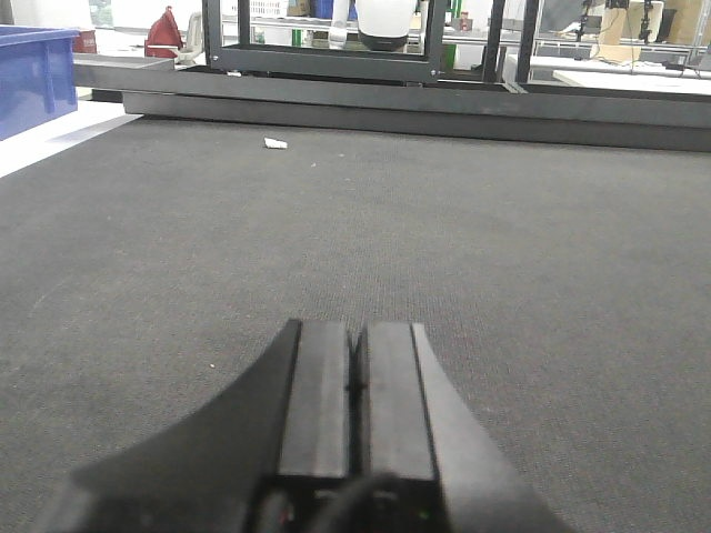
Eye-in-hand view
Q1. From the camera's point of view, is the spot at pixel <319, 172> or the spot at pixel <654, 385> farther away?
(A) the spot at pixel <654, 385> (B) the spot at pixel <319, 172>
A1. B

Q2. How far away from the viewer does the white scrap near <274, 143> sit?
(A) 0.580 m (B) 0.849 m (C) 1.241 m (D) 1.816 m
A2. B

Q3. the depth at the spot at pixel <77, 319>?
(A) 0.613 m (B) 0.382 m
A3. B

Q4. Which of the spot at pixel <506, 184> or the blue bin near <33, 78> is the shorter distance from the camera?
(A) the blue bin near <33, 78> (B) the spot at pixel <506, 184>
A4. B

